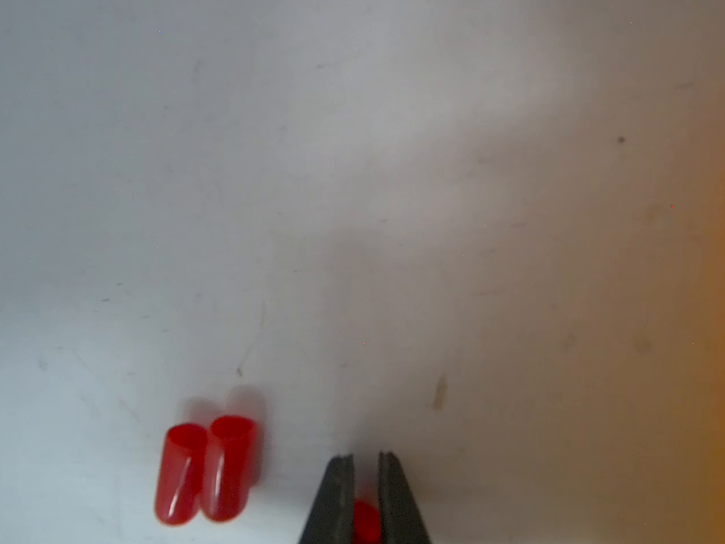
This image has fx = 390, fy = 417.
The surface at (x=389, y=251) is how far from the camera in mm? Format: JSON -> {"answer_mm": 84}
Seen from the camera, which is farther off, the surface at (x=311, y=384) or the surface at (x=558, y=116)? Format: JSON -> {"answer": "surface at (x=311, y=384)"}
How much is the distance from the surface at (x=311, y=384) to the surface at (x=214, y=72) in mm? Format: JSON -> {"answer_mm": 71}
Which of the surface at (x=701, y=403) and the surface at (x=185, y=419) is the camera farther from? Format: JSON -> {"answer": "surface at (x=185, y=419)"}
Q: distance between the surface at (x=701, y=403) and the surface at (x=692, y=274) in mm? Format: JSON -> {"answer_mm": 25}
